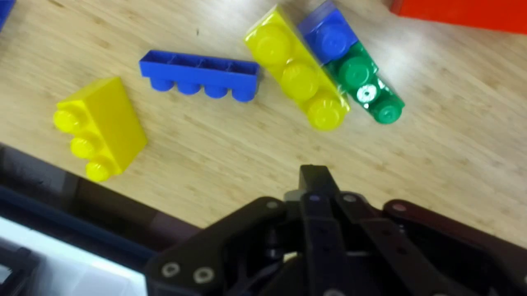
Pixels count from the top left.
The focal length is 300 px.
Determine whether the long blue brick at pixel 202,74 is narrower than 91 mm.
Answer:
yes
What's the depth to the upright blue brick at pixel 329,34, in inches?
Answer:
Roughly 8.7 in.
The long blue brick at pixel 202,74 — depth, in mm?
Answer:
Depth: 335 mm.
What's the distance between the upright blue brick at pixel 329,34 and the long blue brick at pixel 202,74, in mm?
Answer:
~163 mm
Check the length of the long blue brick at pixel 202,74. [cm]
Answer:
Approximately 13.1 cm.
